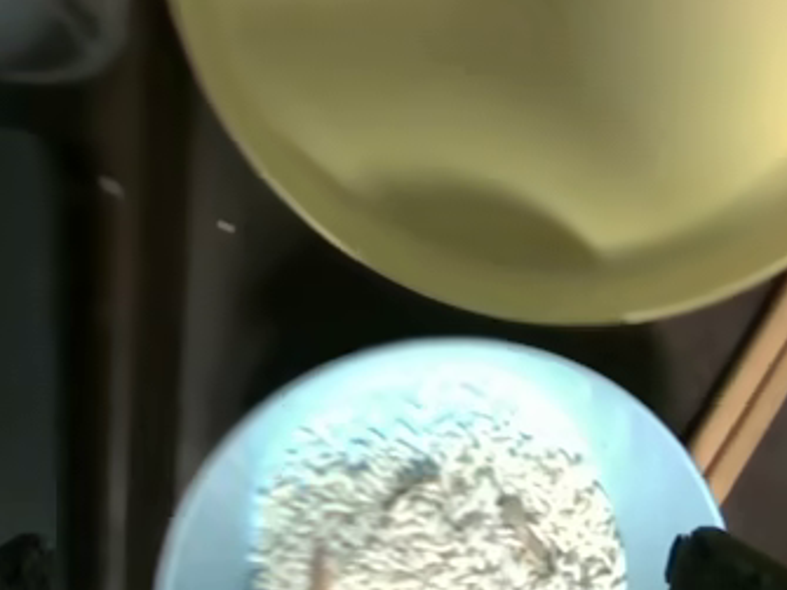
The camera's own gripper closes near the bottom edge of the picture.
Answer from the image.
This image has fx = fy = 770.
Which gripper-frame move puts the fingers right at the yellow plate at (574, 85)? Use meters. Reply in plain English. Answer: You'd move 0.053 meters right, 0.037 meters up and 0.124 meters forward.
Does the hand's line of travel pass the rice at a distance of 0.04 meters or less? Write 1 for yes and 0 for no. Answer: 0
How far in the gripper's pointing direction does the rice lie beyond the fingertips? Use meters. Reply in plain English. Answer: 0.073 meters more.
